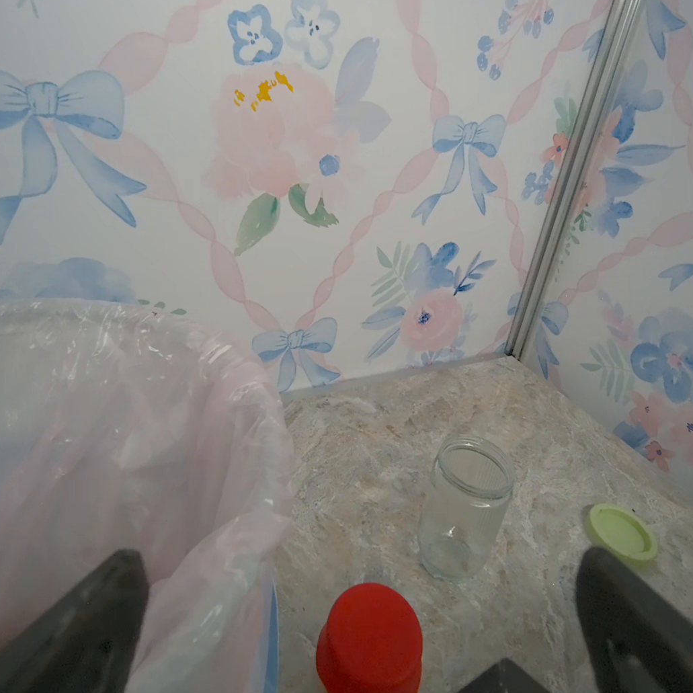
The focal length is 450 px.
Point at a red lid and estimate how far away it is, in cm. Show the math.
Pixel: (369, 640)
Endpoints: (318, 644), (422, 644)
Size in pixels = 422 − 318 = 104 px
Physical size ≈ 6.8 cm
Depth = focal length × physical size ÷ size in pixels = 450 × 6.8 ÷ 104 = 29.4 cm
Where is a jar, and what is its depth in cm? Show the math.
Pixel: (472, 474)
Endpoints: (426, 500), (503, 518)
Size in pixels = √((503 − 426)² + (518 − 500)²) = 79 px
Physical size ≈ 7.3 cm
Depth = focal length × physical size ÷ size in pixels = 450 × 7.3 ÷ 79 = 41.6 cm
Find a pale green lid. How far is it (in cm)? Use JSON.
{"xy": [616, 527], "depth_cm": 56.4}
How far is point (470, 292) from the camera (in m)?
0.857
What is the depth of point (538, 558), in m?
0.516
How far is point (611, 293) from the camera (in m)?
0.793
